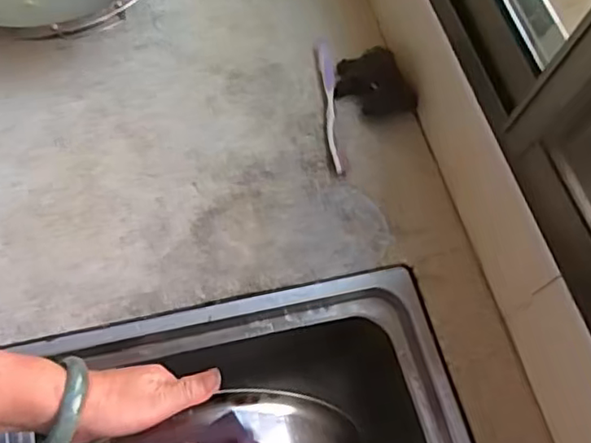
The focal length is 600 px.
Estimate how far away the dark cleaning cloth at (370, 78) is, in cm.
71.9
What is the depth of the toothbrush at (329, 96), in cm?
70.9
